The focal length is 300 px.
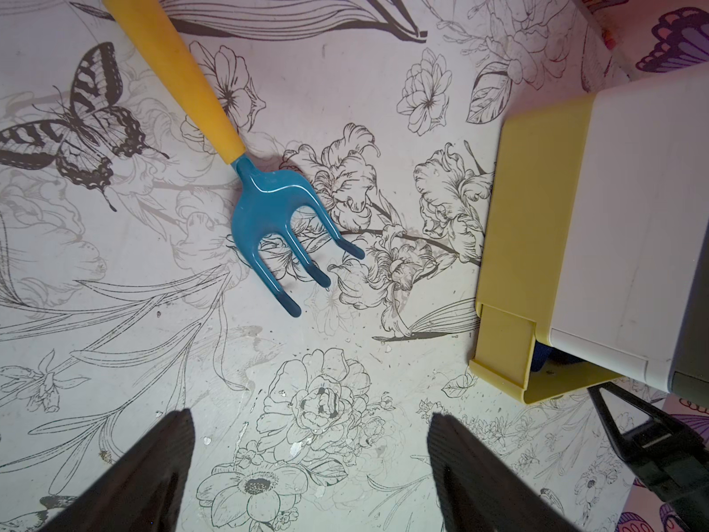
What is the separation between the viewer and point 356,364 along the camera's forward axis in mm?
286

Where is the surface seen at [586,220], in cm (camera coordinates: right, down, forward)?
(17.8, -3.4, 26.0)

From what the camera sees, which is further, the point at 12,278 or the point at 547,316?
the point at 547,316

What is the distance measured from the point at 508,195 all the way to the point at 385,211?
0.13 meters

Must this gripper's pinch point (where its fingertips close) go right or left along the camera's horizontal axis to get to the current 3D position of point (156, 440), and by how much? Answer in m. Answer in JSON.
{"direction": "left", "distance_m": 0.039}

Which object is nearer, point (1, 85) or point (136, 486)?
point (136, 486)

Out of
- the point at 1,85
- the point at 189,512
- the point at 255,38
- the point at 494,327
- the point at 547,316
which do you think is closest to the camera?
the point at 1,85

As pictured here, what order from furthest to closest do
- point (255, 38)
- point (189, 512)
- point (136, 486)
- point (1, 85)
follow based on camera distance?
1. point (189, 512)
2. point (255, 38)
3. point (1, 85)
4. point (136, 486)

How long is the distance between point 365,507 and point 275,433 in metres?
0.15

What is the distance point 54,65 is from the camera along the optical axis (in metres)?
0.14

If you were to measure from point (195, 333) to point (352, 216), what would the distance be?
5.96 inches

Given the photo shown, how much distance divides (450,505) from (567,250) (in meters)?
0.24

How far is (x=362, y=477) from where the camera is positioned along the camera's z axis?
0.32m

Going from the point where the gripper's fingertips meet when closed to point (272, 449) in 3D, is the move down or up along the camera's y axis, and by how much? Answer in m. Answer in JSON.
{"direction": "down", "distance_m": 0.102}

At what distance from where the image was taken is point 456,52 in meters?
0.28

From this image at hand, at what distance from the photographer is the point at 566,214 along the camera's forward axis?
0.27 meters

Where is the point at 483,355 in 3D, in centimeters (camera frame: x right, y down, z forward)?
(13.3, 8.9, 34.1)

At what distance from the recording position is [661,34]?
0.39 m

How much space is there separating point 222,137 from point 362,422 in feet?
0.88

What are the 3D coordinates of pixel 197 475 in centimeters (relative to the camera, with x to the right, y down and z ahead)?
(-12.8, 15.8, 22.8)

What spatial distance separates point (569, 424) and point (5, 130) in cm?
68.9

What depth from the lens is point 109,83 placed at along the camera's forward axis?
0.16 meters

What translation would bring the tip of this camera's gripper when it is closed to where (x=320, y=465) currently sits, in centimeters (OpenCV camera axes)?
(-2.1, 13.0, 19.2)

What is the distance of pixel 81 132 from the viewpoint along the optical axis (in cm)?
15.4

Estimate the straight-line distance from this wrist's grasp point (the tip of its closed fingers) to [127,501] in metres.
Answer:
0.05

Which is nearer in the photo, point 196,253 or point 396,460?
point 196,253

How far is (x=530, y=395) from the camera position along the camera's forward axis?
0.33 meters
